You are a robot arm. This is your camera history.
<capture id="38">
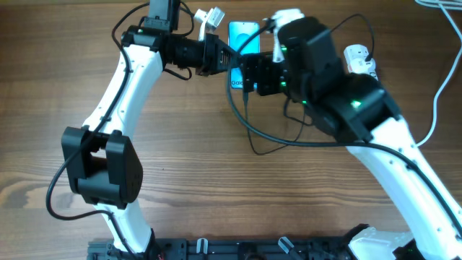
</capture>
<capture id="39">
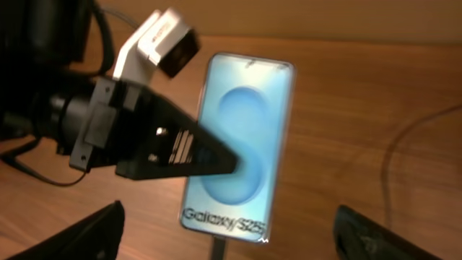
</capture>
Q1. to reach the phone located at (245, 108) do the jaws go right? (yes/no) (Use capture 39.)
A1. yes

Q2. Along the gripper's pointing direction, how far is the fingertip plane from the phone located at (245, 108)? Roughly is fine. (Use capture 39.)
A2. 100 mm

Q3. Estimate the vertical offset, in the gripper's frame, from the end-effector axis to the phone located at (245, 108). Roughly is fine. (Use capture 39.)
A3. 10 mm up

